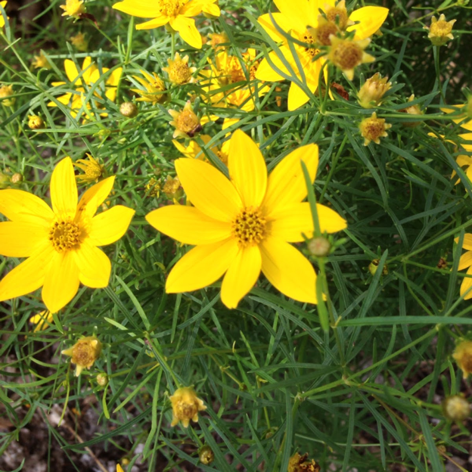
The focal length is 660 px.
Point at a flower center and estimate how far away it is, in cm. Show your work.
Position in the image: (248, 227)
Edges: (244, 247), (253, 207)
Apparent span = sqrt((253 - 244)**2 + (247 - 207)**2) = 41 px
Physical span ~ 1.0 cm
Distance from the camera = focal length * physical span / apparent span = 660 * 1.0 / 41 = 16.1 cm
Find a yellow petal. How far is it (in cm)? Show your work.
Position in the image: (188, 224)
Edges: (146, 215), (229, 235)
Apparent span = sqrt((229 - 146)**2 + (235 - 215)**2) = 85 px
Physical span ~ 2.1 cm
Distance from the camera = focal length * physical span / apparent span = 660 * 2.1 / 85 = 16.3 cm
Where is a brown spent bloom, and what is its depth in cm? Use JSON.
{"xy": [185, 406], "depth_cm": 16.0}
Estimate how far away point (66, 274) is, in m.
0.18
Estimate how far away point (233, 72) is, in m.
0.22
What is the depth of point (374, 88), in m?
0.16
